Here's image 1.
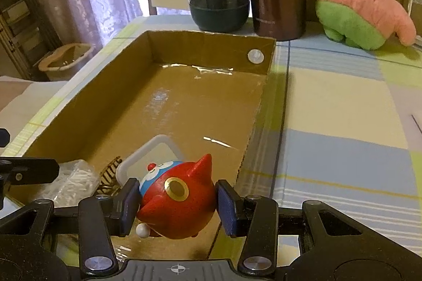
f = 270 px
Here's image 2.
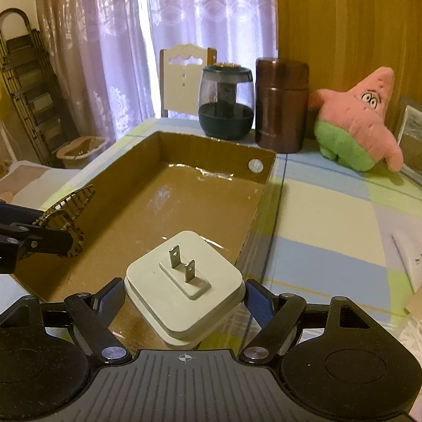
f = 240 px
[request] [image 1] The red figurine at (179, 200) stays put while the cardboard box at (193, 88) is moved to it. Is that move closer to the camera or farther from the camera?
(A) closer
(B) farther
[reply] A
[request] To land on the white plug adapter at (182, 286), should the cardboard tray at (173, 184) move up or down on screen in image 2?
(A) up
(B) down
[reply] B
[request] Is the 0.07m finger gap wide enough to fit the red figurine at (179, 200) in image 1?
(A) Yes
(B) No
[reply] A
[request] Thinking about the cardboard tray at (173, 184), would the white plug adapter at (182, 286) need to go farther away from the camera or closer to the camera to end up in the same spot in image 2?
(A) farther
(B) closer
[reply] A
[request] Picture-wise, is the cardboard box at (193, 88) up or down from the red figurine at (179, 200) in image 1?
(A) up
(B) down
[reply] A
